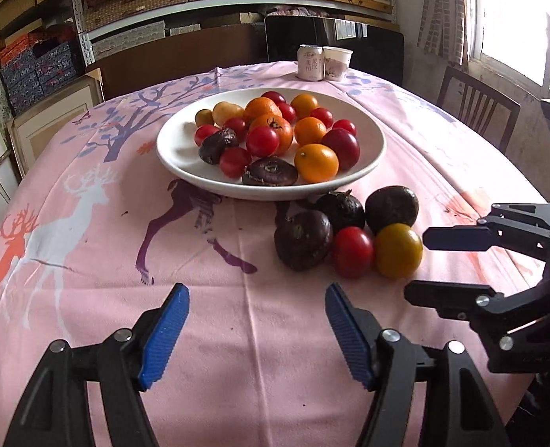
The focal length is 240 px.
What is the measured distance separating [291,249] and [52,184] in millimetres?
357

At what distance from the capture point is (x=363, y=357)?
2.70 inches

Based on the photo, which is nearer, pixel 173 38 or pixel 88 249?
pixel 88 249

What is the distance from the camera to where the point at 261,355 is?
4.94 inches

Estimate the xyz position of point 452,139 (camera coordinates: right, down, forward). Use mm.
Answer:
(314, -146, 321)

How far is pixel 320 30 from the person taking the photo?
205.5 cm

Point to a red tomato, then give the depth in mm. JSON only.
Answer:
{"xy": [352, 251], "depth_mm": 148}

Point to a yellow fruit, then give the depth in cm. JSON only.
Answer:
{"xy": [397, 250], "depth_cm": 14.1}

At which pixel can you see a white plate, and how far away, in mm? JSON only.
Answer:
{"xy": [181, 152], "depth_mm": 252}

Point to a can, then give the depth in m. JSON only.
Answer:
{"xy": [310, 62], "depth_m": 0.479}

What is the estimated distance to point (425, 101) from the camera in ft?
1.425

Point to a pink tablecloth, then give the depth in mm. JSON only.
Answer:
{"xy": [220, 321], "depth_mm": 140}

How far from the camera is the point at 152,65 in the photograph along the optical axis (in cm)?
91.0

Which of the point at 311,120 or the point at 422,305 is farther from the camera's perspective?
the point at 311,120

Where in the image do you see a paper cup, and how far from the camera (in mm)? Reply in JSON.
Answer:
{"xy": [336, 62], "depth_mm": 480}

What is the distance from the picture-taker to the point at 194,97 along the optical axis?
17.61 inches

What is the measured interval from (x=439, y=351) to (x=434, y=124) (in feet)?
1.447

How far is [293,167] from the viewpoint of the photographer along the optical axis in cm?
20.2

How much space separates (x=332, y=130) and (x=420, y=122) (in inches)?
10.37

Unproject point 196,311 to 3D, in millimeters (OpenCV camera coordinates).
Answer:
(-51, 57, 144)

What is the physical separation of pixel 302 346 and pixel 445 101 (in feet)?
3.486

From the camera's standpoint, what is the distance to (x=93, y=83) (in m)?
0.786
